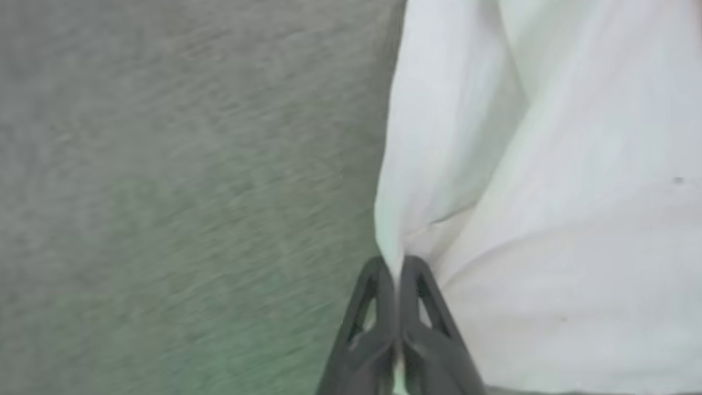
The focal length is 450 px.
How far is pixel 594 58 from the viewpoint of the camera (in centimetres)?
10.5

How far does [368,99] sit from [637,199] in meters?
0.07

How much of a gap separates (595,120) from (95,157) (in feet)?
0.41

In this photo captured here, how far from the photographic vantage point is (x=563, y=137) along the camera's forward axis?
106 mm

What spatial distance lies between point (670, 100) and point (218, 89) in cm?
11.6

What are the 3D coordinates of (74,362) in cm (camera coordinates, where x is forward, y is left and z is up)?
(11.7, 6.8, -4.1)

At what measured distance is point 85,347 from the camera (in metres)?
0.12

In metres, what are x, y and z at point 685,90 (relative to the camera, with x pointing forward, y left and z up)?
(0.108, -0.087, 0.028)

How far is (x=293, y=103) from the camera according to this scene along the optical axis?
0.383 feet

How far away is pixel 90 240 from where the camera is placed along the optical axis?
118mm

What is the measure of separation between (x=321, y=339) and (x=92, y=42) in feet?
0.31

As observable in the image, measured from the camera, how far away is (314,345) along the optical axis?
4.48 inches

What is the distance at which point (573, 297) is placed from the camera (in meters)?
0.10

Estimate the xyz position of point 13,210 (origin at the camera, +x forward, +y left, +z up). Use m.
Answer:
(0.120, 0.084, -0.003)

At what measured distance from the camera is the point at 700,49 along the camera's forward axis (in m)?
0.11

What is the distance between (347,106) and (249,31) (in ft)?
0.10

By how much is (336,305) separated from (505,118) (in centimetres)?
6.3

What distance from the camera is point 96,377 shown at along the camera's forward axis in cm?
11.7
